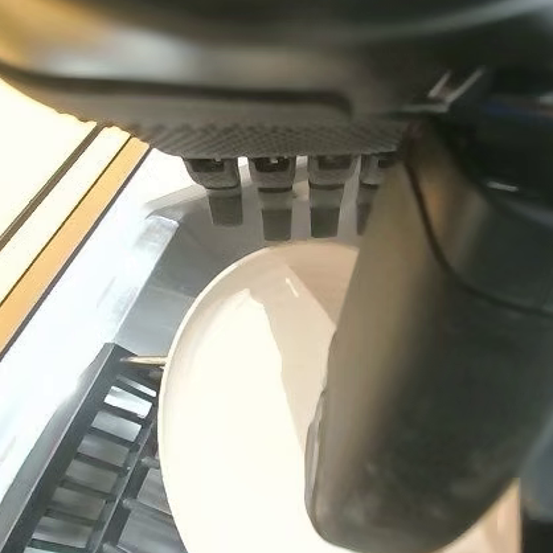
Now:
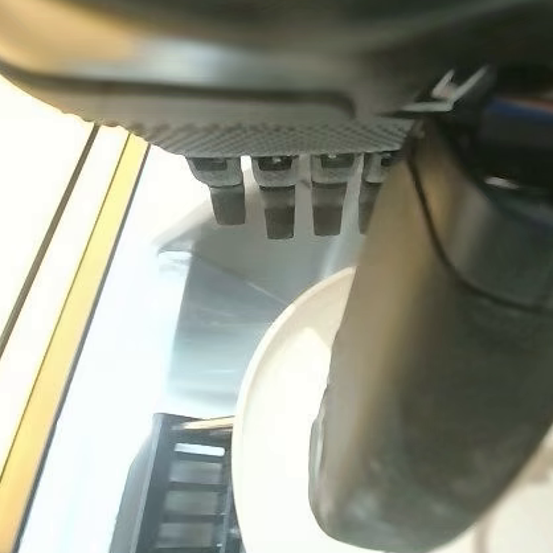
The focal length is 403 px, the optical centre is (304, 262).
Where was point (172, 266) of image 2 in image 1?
[158, 229]
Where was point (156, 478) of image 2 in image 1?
[91, 403]
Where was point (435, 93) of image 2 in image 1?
on the gripper
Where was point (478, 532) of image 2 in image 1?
hidden
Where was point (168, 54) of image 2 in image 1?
on the gripper
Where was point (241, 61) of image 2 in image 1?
on the gripper
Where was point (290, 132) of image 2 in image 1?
on the gripper
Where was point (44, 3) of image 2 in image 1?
on the gripper
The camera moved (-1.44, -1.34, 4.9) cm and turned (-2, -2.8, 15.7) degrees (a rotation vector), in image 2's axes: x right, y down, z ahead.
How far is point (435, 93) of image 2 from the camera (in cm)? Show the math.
Same point in image 1: it moves with the camera, so can't triangulate
Depth by eye ≈ 5.6 cm
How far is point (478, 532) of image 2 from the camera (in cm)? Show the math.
Same point in image 1: hidden, so can't triangulate
Depth by eye ≈ 16.7 cm
